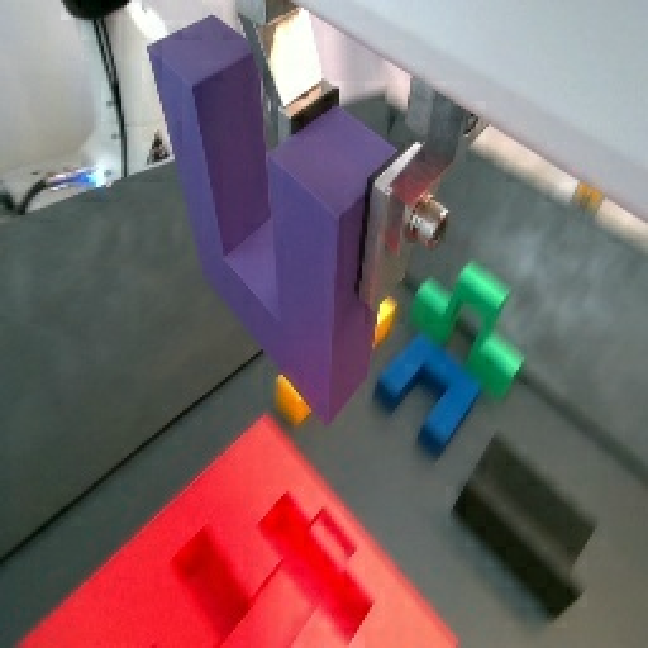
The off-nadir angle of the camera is 49 deg.
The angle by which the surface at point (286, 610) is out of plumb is 85 deg.
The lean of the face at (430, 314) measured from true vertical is 1 deg.
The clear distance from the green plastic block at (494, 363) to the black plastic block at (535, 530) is 3.4 inches.
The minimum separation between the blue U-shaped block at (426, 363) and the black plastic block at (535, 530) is 1.3 inches.
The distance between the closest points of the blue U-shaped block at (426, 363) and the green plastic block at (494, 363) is 1.3 inches.
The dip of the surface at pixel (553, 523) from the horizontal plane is 51 deg.
